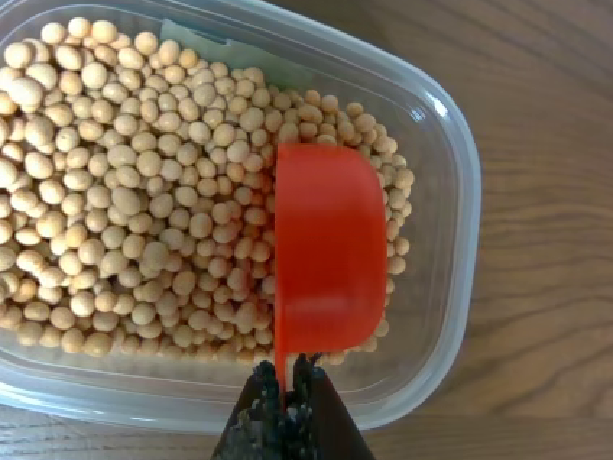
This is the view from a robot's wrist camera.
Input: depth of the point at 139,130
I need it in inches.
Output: 5.2 in
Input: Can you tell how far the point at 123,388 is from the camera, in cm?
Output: 11.9 cm
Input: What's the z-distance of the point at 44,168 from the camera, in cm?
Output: 12.1 cm
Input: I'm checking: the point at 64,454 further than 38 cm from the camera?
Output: Nope
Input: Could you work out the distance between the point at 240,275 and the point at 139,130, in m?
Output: 0.052 m
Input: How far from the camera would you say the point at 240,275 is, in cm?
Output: 14.4 cm
